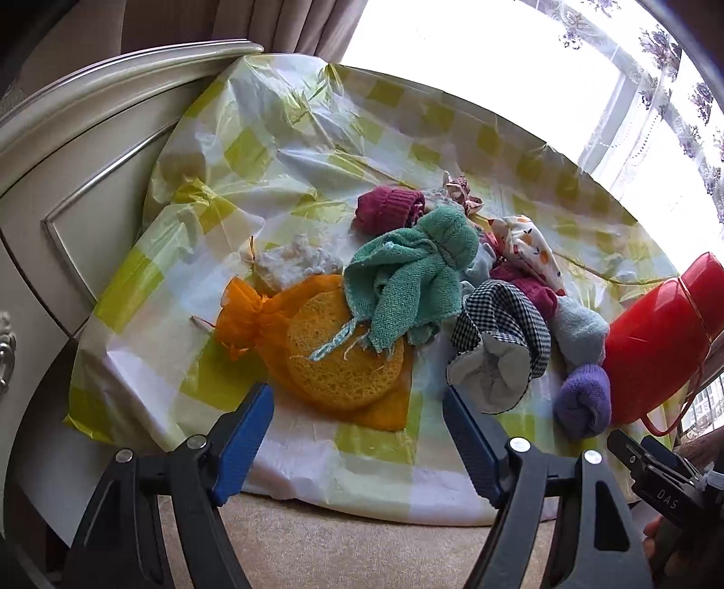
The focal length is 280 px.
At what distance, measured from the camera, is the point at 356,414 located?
178 mm

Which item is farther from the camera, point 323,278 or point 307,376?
point 323,278

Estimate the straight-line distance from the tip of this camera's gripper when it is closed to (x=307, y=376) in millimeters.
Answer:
47

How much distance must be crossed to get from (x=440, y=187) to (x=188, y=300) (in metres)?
0.41

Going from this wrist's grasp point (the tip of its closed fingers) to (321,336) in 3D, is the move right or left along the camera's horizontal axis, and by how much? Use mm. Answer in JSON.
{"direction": "left", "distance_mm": 21}

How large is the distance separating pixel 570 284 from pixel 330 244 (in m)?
0.39

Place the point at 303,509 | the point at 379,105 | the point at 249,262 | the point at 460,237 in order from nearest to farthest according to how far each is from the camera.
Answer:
the point at 303,509 < the point at 460,237 < the point at 249,262 < the point at 379,105

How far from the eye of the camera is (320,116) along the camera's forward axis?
13.53 inches

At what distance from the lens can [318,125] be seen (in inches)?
13.16

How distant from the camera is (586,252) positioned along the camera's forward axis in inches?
16.54

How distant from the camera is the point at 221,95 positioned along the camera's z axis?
0.641 feet

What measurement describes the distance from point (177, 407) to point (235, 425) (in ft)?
0.36

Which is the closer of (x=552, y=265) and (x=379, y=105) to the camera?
(x=552, y=265)

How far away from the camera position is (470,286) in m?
0.23

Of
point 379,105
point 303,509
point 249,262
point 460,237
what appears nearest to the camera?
point 303,509

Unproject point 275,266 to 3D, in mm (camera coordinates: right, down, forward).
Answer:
(-64, -36, 211)

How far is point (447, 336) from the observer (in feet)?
0.78

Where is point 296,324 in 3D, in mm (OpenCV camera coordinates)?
(-38, 8, 171)

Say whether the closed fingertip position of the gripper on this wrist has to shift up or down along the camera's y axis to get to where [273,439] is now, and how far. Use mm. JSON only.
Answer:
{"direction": "down", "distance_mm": 45}

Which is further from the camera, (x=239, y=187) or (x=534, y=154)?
(x=534, y=154)

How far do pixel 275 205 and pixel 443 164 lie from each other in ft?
1.08

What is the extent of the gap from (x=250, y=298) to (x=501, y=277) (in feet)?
0.82

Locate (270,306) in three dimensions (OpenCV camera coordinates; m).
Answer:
(-0.057, -0.004, 0.176)

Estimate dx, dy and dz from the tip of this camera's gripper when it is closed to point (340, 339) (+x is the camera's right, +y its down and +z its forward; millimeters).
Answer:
(-9, -19, 32)

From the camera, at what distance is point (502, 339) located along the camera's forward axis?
180mm

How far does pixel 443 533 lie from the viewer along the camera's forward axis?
13.6cm
